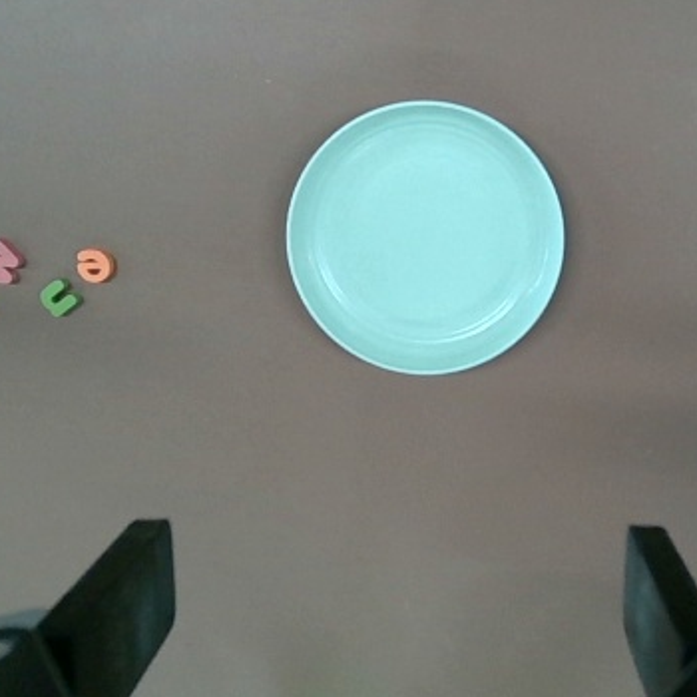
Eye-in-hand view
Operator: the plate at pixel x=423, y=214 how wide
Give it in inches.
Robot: Best guess: 7.8 inches.
